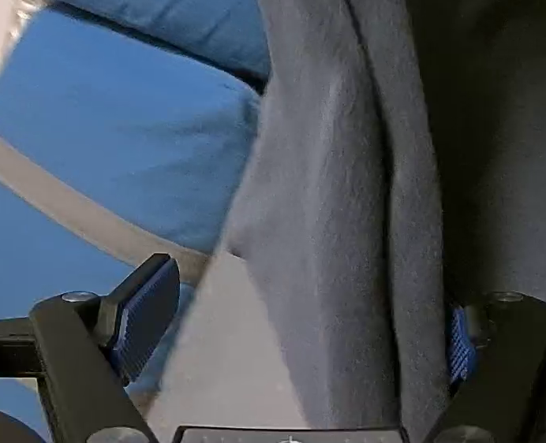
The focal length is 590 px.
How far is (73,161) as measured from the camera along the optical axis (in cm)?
59.1

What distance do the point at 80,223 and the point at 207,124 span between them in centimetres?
17.3

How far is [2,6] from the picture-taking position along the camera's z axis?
0.865 metres

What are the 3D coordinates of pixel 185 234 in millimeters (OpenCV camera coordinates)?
(-90, 14, 601)

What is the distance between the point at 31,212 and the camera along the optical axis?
60.6cm

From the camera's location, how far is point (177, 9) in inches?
21.72

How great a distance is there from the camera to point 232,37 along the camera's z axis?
22.00 inches

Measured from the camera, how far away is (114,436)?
67 millimetres

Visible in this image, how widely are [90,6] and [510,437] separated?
24.46 inches

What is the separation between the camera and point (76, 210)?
0.596 m

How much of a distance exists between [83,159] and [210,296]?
193 millimetres

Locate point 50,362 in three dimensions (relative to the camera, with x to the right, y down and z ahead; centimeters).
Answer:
(-3.3, 2.2, 8.3)

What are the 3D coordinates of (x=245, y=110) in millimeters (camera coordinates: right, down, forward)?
(-27, -108, 569)

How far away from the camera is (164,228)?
59.6cm

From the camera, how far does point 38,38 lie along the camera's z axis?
2.020ft
